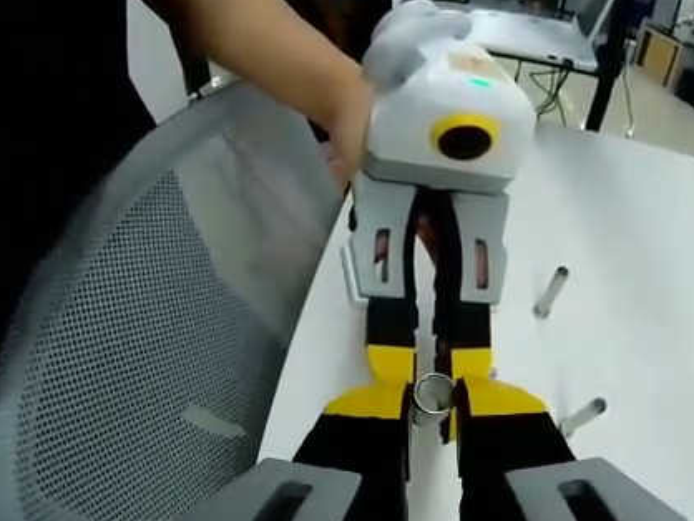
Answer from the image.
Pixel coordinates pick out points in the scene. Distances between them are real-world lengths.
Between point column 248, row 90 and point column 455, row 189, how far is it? 0.231 metres
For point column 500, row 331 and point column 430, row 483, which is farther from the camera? point column 500, row 331
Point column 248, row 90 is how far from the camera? 0.295 metres
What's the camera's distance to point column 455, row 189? 0.169 metres
